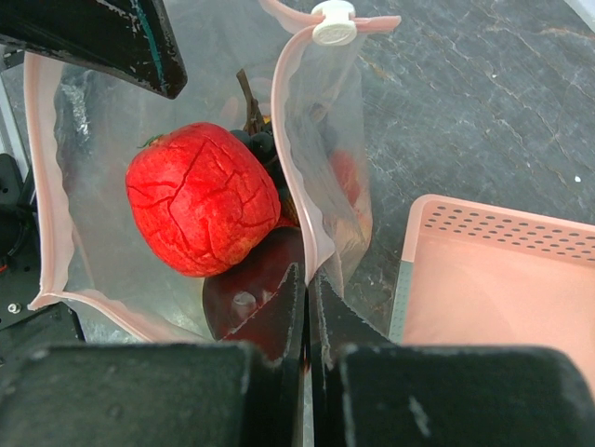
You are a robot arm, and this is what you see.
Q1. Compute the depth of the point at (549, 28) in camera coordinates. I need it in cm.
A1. 50.2cm.

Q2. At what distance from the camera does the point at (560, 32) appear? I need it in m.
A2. 0.499m.

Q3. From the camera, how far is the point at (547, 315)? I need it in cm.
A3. 39.0cm.

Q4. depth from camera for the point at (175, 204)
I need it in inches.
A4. 6.4in.

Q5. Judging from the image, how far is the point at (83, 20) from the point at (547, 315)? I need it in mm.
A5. 440mm.

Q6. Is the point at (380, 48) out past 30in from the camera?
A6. No.

